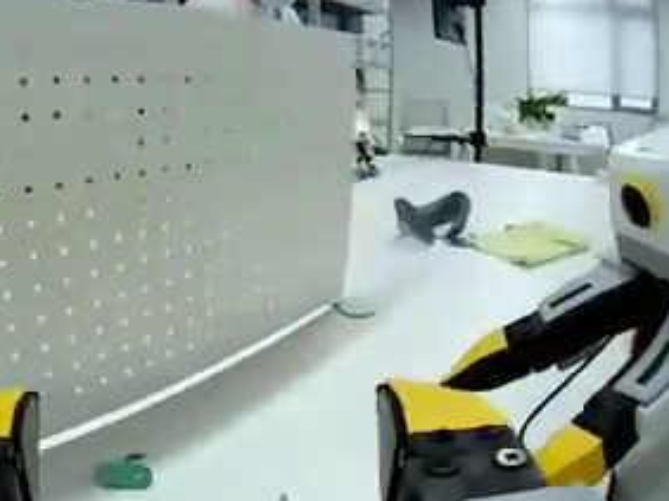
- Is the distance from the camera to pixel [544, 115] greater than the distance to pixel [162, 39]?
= yes
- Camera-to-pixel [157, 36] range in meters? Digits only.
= 0.362
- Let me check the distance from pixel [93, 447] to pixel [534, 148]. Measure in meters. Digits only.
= 3.382
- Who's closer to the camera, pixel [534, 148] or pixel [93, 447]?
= pixel [93, 447]
